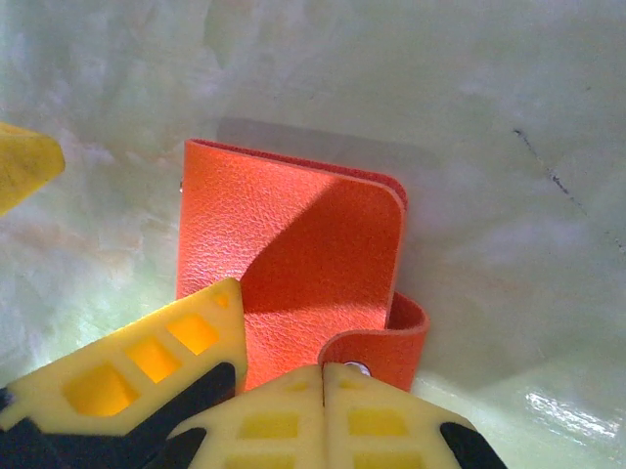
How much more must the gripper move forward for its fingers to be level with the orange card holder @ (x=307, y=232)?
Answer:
That'd be 2.0 cm.
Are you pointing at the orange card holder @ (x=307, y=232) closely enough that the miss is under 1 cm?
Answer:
no
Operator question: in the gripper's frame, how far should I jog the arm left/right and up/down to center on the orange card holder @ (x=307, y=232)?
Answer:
It's 0.4 cm left and 3.2 cm up.
